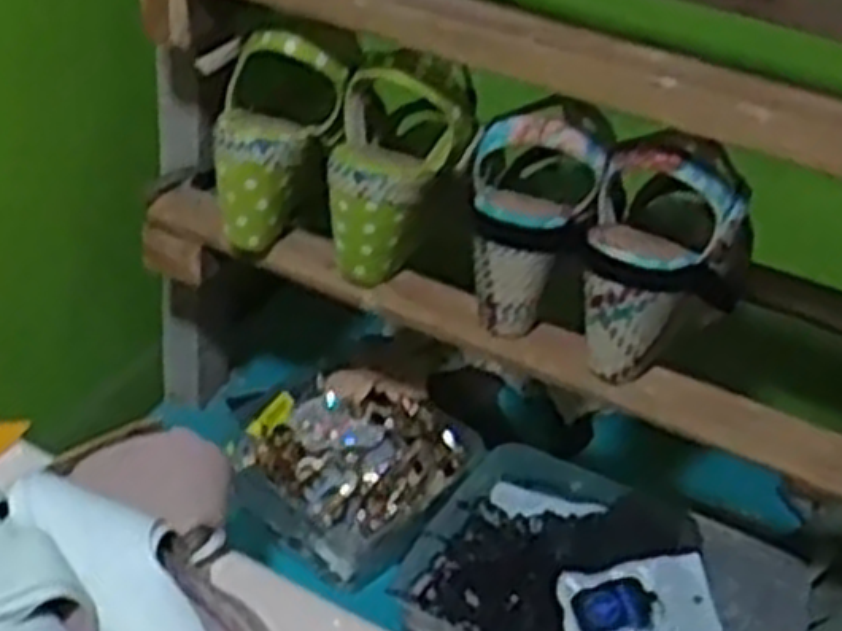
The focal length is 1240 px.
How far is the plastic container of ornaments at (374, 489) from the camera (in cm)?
97.2
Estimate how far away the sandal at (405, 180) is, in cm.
79.4
